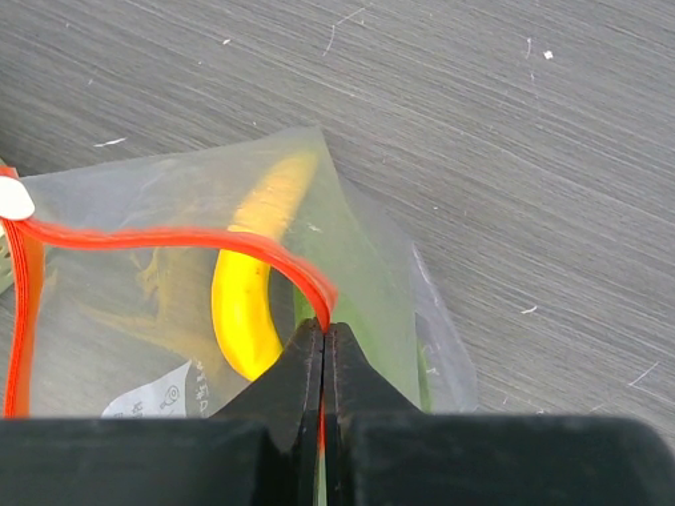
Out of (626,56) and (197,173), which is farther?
(626,56)

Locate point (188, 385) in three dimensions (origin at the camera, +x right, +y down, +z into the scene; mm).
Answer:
(-104, 92, 359)

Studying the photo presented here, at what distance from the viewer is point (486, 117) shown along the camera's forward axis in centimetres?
41.7

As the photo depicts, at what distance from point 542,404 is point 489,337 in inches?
2.32

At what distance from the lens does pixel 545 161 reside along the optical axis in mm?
409

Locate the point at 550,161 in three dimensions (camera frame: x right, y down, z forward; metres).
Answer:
(0.166, -0.071, 0.409)

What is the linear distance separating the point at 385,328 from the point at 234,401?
0.945 feet

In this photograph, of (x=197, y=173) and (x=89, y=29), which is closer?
(x=197, y=173)

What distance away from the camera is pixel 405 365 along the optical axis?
367 mm

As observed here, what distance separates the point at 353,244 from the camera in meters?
0.39

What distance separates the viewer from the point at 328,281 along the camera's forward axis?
362 millimetres

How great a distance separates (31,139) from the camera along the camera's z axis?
15.95 inches

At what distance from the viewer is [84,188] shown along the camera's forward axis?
390 millimetres

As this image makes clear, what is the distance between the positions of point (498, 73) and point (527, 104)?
3.4 cm

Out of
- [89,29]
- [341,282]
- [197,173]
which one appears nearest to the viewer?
[341,282]

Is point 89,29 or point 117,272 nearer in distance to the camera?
point 117,272

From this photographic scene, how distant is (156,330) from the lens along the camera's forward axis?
14.56 inches

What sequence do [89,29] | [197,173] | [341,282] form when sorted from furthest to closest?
[89,29] > [197,173] > [341,282]

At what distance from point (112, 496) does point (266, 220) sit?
1.158 feet

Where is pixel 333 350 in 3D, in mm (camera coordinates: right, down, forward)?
(-1, 22, 119)

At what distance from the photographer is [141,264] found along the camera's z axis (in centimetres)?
38.2

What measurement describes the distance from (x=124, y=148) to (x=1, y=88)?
11.5 centimetres

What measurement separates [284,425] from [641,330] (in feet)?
1.26
